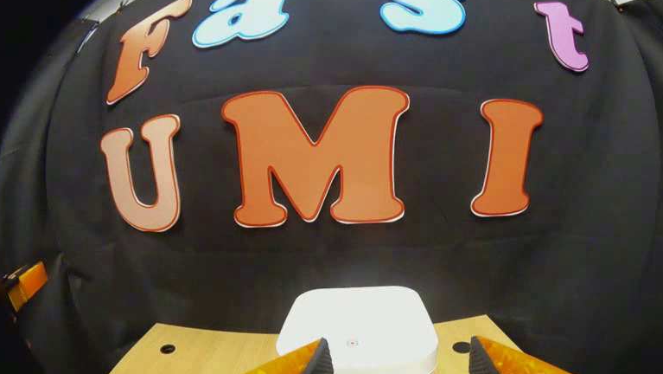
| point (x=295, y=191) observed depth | 0.520 m |
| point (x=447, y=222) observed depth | 0.528 m |
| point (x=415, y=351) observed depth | 0.238 m |
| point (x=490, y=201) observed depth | 0.511 m |
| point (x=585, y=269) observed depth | 0.440 m |
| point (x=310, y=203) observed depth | 0.526 m |
